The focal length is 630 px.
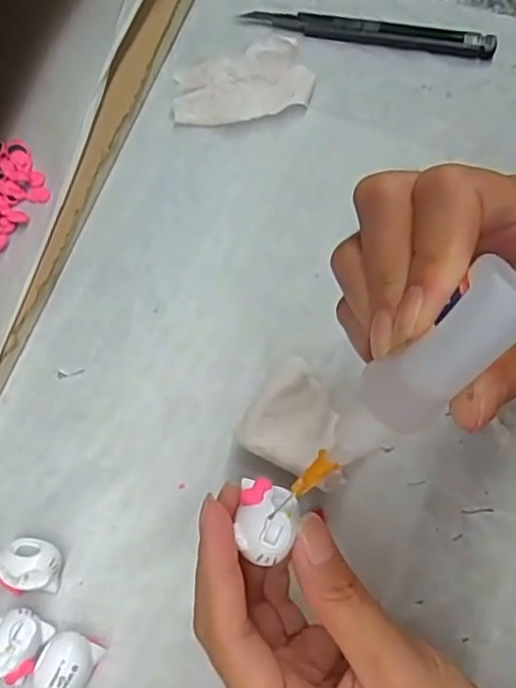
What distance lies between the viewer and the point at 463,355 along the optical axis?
15.1 cm

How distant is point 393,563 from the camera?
273 millimetres

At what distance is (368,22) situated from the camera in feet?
1.310

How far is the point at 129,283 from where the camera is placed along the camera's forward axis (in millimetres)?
334

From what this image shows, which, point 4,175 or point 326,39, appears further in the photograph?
point 326,39

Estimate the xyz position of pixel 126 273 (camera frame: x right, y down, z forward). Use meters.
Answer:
(-0.070, -0.038, 0.336)

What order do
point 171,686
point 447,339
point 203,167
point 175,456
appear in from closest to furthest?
point 447,339
point 171,686
point 175,456
point 203,167

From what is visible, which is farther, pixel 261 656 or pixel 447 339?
pixel 261 656

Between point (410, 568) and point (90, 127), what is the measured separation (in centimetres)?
27.7

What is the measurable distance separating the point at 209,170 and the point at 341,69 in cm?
11.2

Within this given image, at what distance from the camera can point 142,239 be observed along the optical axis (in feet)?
1.126

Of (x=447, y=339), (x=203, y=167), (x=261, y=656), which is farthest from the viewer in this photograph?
(x=203, y=167)

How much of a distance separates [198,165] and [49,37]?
0.173 meters

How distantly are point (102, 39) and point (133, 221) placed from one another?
0.361ft

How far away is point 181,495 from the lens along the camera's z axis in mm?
288

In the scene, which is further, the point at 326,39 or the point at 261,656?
the point at 326,39

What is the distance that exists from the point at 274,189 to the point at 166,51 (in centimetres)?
12.5

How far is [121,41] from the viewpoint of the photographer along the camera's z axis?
0.360 metres

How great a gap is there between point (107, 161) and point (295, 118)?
0.111m

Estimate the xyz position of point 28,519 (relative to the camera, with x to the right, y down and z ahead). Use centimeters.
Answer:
(-10.3, 7.9, 28.6)

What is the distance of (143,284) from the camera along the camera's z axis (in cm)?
33.4

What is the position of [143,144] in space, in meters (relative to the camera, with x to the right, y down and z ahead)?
(-0.067, -0.116, 0.370)

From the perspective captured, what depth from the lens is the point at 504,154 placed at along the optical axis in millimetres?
367
